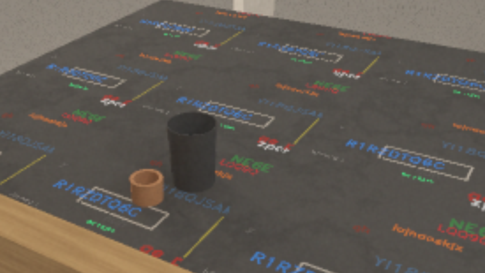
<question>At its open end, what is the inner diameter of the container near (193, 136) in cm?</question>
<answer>Roughly 6.6 centimeters</answer>
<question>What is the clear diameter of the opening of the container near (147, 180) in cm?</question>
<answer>Roughly 3.4 centimeters</answer>
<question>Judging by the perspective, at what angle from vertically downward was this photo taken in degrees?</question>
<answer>Roughly 61 degrees</answer>
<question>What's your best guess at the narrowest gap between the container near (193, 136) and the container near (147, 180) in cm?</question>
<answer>Roughly 2.0 centimeters</answer>
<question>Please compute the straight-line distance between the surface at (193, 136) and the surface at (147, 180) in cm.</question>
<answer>Roughly 9.8 centimeters</answer>
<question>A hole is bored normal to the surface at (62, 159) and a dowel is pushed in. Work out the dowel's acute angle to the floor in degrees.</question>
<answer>Roughly 90 degrees</answer>
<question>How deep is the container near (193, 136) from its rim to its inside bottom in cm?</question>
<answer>Roughly 8.3 centimeters</answer>
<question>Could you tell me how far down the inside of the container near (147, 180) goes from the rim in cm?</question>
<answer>Roughly 2.4 centimeters</answer>
